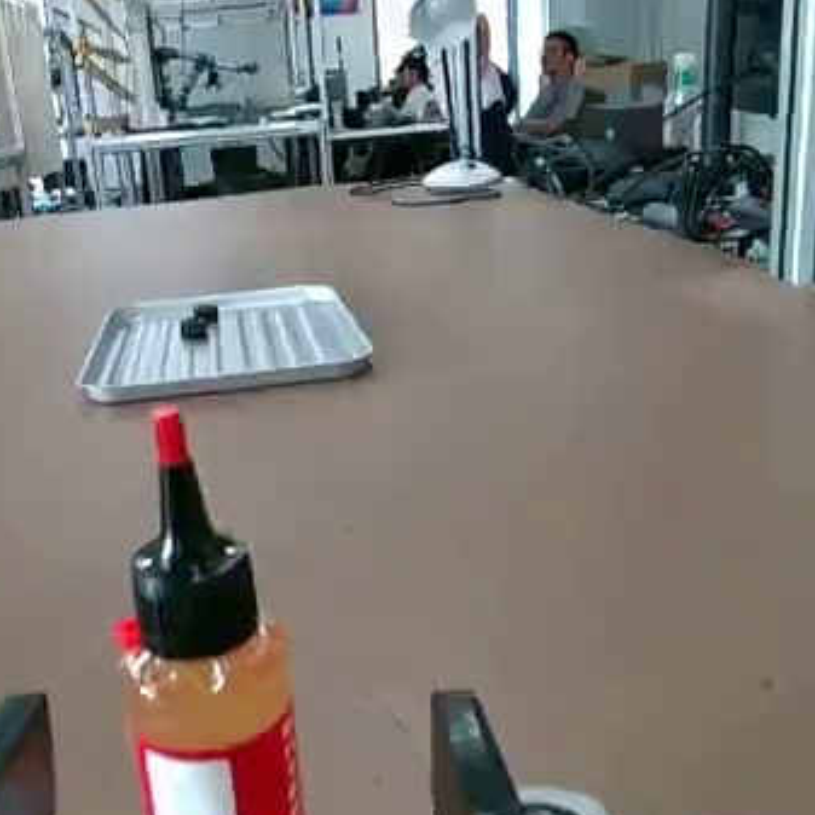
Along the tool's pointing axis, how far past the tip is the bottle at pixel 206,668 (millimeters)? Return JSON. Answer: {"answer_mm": 10}
